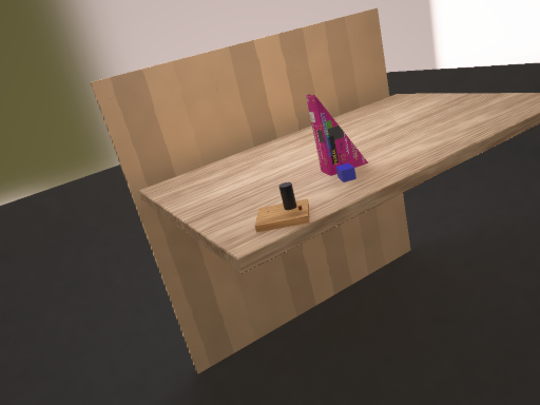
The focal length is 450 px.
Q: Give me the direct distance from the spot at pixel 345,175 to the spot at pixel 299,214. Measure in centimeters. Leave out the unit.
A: 18.6
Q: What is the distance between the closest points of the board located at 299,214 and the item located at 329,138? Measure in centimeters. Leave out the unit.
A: 15.3
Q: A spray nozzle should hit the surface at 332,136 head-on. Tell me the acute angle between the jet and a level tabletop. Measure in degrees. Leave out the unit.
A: 0
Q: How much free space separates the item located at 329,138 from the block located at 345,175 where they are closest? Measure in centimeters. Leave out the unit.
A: 2.6
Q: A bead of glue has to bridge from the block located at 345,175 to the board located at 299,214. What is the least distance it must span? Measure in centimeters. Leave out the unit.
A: 11.4
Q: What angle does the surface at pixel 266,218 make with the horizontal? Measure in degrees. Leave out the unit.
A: 1
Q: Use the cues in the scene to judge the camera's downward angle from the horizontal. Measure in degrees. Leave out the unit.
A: 20
